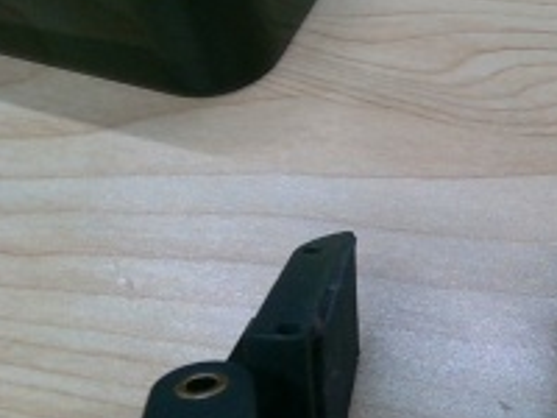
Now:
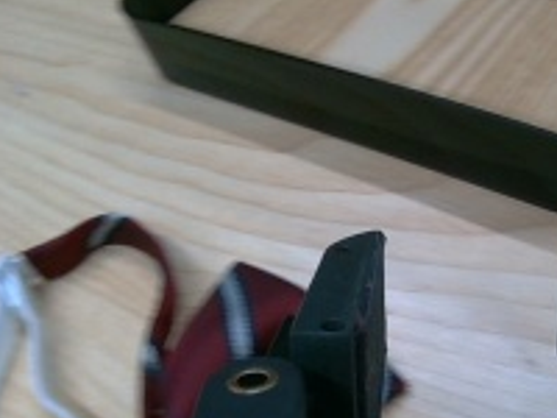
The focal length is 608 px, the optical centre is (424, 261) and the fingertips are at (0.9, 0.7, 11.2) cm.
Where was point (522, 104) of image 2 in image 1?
out of view
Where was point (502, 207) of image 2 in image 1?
[116, 98]
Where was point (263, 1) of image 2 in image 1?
out of view
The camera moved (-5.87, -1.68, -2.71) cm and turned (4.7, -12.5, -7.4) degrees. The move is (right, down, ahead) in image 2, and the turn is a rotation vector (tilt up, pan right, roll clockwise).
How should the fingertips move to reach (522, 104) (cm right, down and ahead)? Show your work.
In image 1: out of view, so can't triangulate
Depth by eye: about 19.5 cm
Right of the camera = (x - centre x) * depth / focal length = (522 - 424) * 19.5 / 608 = 3.1 cm
Down from the camera = (y - centre y) * depth / focal length = (104 - 261) * 19.5 / 608 = -5.0 cm
Offset = (right, down, depth) - fingertips = (3.1, -5.0, 19.5) - (0.9, 0.7, 11.2) = (2.2, -5.7, 8.3) cm
Between the fingers? no
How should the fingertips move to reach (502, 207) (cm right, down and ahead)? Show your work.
In image 1: (116, 98)
Lens distortion: small
Without the rotation = (116, 98) rotated by (-4.7, 12.5, 7.4) degrees = (290, 134)
Parallax in x = 290 - 502 = -212 px
Pixels from centre = 290 - 424 = -134 px
Depth = (focal length * move right - pixels from centre * move ahead) / parallax = (608 * (-5.87) - (-134) * (-2.71)) / (-212) = (-3568.96 - 363.14) / (-212) = -3932.1 / (-212) = 18.5 cm
Right of the camera = (x - centre x) * depth / focal length = (502 - 424) * 18.5 / 608 = 2.4 cm
Down from the camera = (y - centre y) * depth / focal length = (207 - 261) * 18.5 / 608 = -1.6 cm
Offset = (right, down, depth) - fingertips = (2.4, -1.6, 18.5) - (0.9, 0.7, 11.2) = (1.5, -2.3, 7.3) cm
Between the fingers? no
